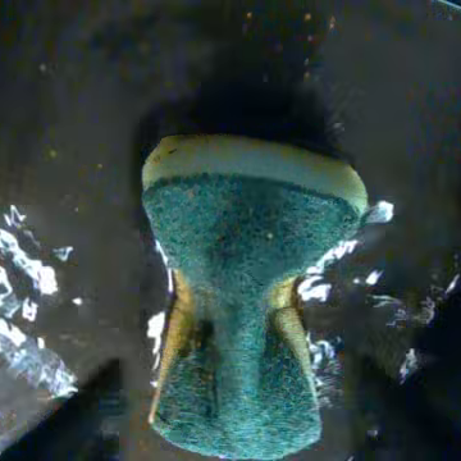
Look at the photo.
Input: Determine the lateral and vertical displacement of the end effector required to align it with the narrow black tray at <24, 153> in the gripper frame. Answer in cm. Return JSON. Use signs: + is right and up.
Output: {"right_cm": -6.3, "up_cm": 3.9}
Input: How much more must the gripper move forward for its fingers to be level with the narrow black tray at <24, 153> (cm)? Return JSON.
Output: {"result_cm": 4.8}
